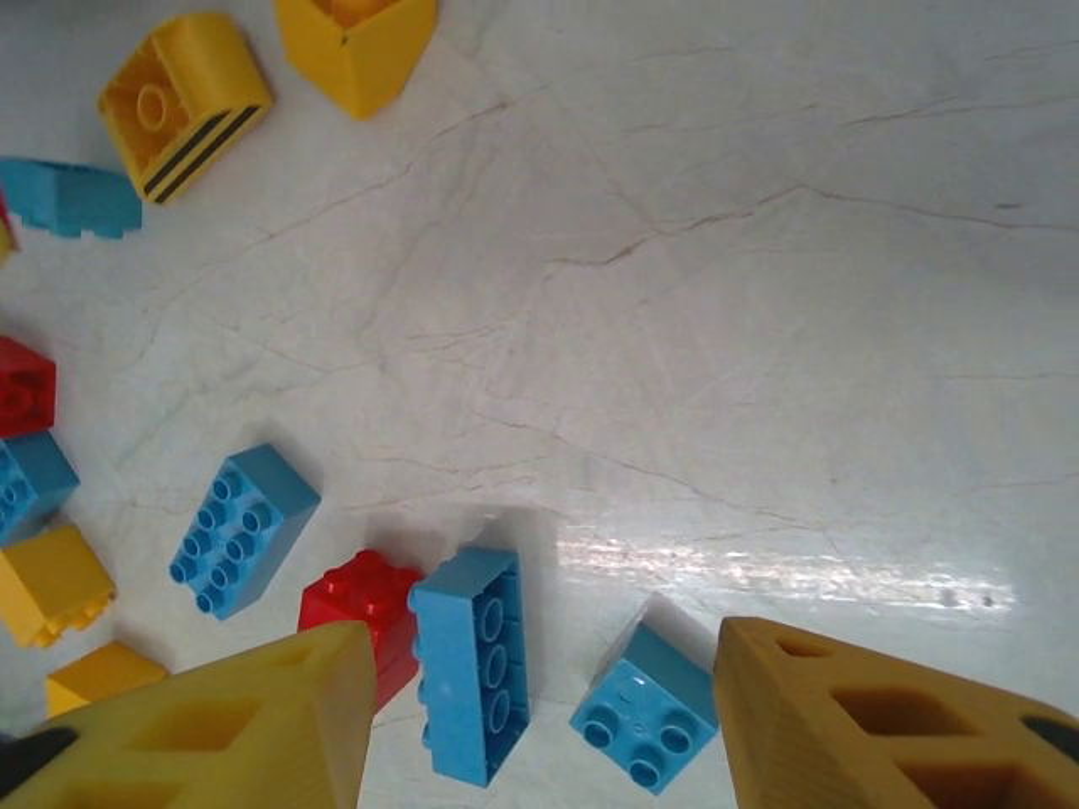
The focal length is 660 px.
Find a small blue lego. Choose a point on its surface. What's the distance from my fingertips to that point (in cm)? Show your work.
Where the fingertips would meet: pixel (542, 656), depth ~ 9.3 cm
Small blue lego: pixel (644, 708), depth ~ 18.3 cm
Ahead = object depth - fingertip depth = 18.3 - 9.3 = 9.0 cm
Right of the fingertips ~ 3.0 cm
Down from the fingertips ~ 4.9 cm
Straight-line distance = sqrt(ahead**2 + right**2 + down**2) = sqrt(9.0**2 + 3.0**2 + 4.9**2) = 10.7 cm
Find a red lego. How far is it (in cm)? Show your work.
Position in the image: (359, 602)
Opposite edges: (330, 570), (414, 656)
Size in the image = sqrt((414 - 330)**2 + (656 - 570)**2) = 120 px
Actual size ~ 4.2 cm
Distance = focal length * actual size / size in the image = 660 * 4.2 / 120 = 23.1 cm
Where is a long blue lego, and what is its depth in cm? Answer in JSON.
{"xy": [476, 663], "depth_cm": 18.9}
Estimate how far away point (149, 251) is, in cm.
25.4
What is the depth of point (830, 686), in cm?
7.0
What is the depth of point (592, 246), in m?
0.181
